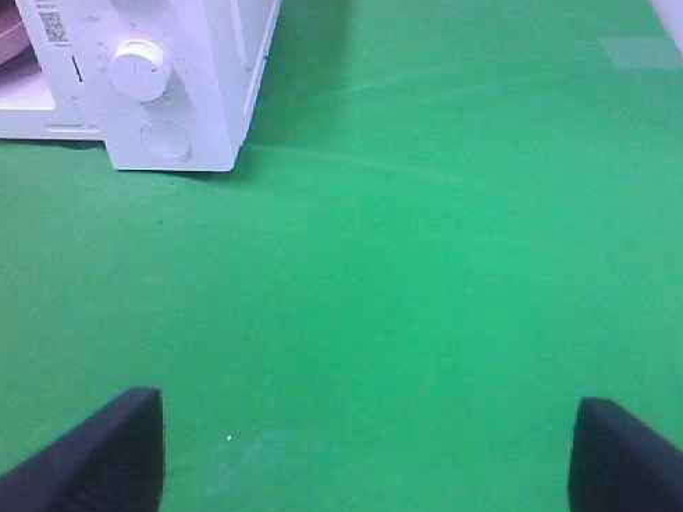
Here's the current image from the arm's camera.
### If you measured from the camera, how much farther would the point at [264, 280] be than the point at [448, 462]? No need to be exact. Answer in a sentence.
Subtracting the depth of the point at [448, 462] from that of the point at [264, 280] gives 96mm.

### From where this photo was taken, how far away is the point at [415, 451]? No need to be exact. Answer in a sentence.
The camera sees the point at [415, 451] at a depth of 384mm.

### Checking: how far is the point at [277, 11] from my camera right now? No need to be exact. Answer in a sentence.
In camera coordinates, the point at [277, 11] has a depth of 710mm.

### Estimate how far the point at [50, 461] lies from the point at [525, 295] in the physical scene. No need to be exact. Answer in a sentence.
The 3D distance between the point at [525, 295] and the point at [50, 461] comes to 399mm.

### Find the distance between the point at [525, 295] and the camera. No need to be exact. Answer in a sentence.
The point at [525, 295] is at a depth of 458mm.

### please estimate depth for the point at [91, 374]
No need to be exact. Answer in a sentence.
From the viewpoint of this photo, the point at [91, 374] is 429mm away.

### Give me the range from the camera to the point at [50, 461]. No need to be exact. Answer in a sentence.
The point at [50, 461] is at a depth of 92mm.

